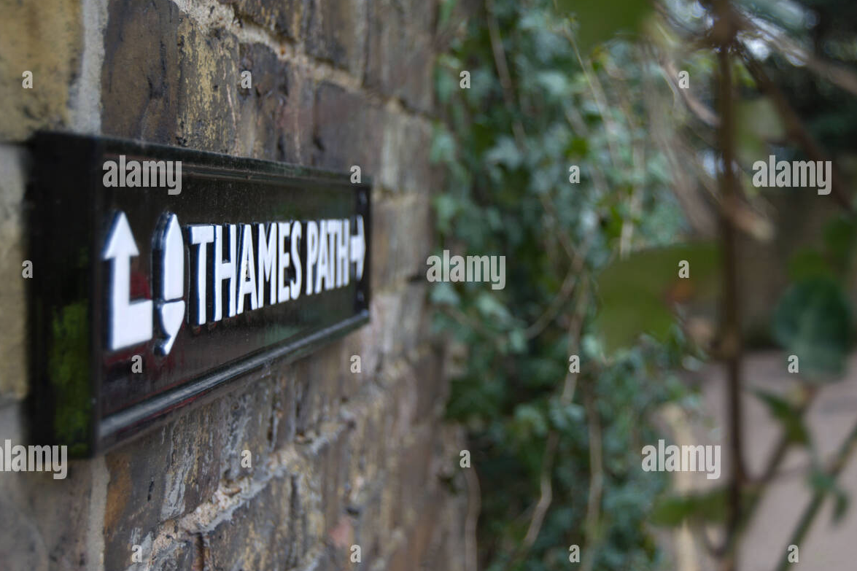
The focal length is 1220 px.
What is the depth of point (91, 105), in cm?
71.2
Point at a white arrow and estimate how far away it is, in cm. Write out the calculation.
Position in the image: (119, 300)
Edges: (117, 212), (130, 345)
Span in the image = sqrt((130 - 117)**2 + (345 - 212)**2) = 134 px
Physical span ~ 7.5 cm
Depth = focal length * physical span / span in the image = 1220 * 7.5 / 134 = 68.3 cm
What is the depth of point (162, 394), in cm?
73.5
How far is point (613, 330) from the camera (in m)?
0.524
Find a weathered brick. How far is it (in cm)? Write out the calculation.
Position in the image: (159, 480)
Edges: (104, 569), (222, 404)
Span in the image = sqrt((222 - 104)**2 + (569 - 404)**2) = 203 px
Physical span ~ 13.5 cm
Depth = focal length * physical span / span in the image = 1220 * 13.5 / 203 = 81.1 cm
